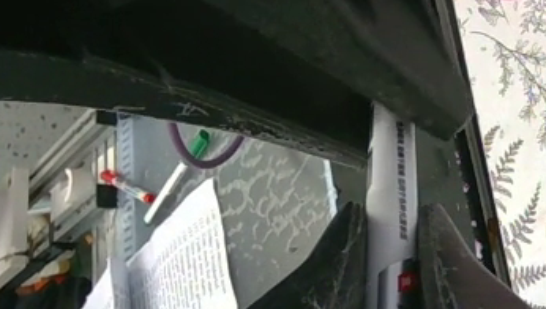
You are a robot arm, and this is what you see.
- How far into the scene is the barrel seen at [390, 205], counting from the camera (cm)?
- Roughly 13 cm.
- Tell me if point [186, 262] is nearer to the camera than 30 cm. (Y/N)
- N
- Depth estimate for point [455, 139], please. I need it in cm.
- Estimated at 43 cm.
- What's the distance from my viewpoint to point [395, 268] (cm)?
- About 12 cm.
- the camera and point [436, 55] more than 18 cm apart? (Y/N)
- N
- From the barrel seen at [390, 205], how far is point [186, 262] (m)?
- approx 0.57 m
